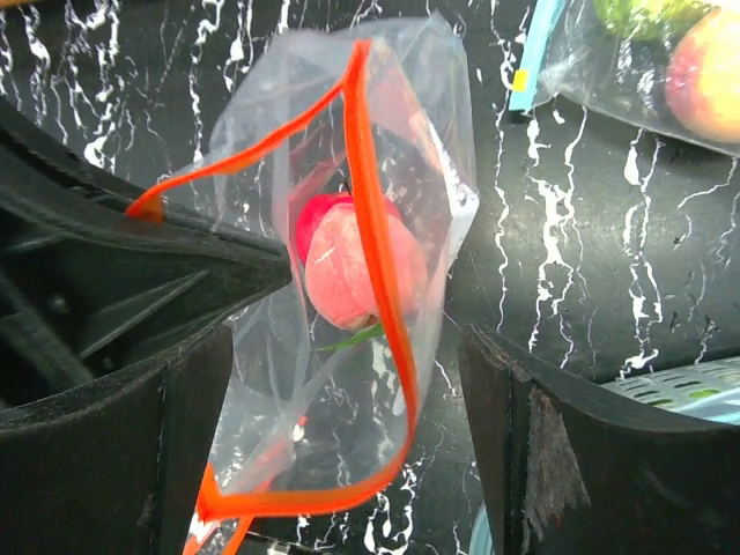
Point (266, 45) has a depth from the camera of 41 cm.
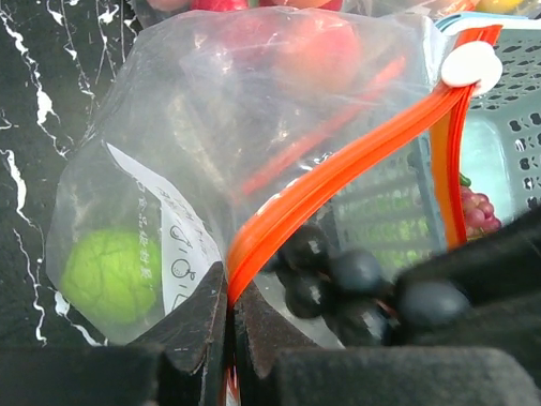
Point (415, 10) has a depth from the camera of 42 cm.
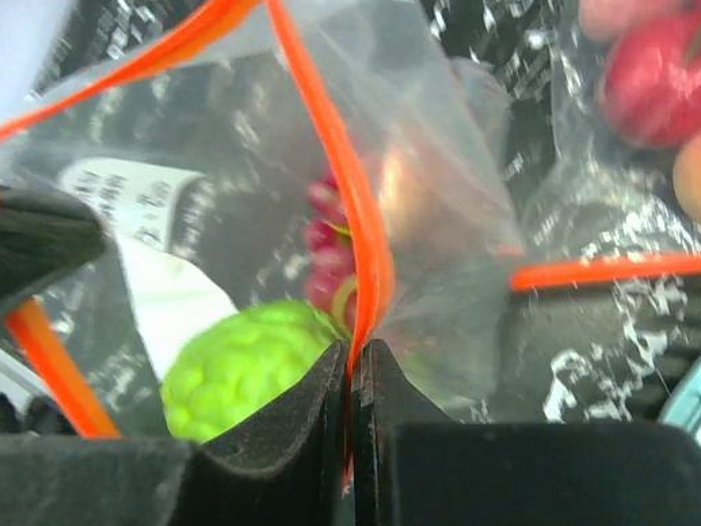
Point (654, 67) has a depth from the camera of 29 cm.
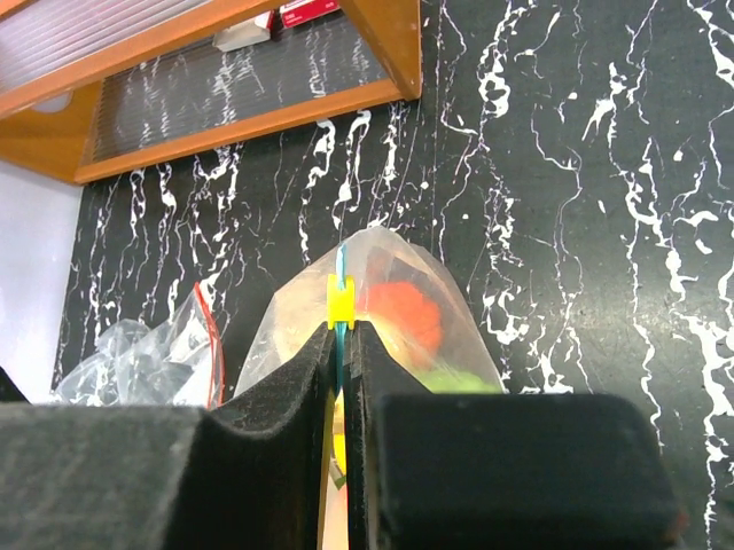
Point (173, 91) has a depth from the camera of 57 cm.
